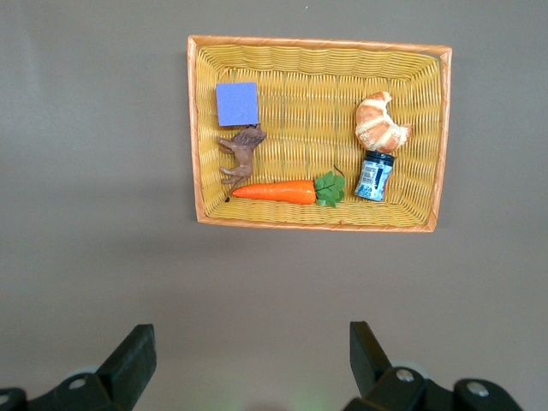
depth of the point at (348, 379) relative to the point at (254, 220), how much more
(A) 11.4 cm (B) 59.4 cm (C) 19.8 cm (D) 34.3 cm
(A) 11.4 cm
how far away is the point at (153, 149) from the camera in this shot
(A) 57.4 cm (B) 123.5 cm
(A) 57.4 cm
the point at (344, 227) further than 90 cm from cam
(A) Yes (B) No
(B) No
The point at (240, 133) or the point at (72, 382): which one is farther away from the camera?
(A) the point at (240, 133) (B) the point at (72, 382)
(A) the point at (240, 133)
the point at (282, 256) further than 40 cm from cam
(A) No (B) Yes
(B) Yes
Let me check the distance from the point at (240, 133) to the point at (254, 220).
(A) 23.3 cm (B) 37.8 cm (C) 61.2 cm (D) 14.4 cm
(D) 14.4 cm
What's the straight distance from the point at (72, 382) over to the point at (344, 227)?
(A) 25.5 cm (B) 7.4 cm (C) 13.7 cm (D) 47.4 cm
(D) 47.4 cm
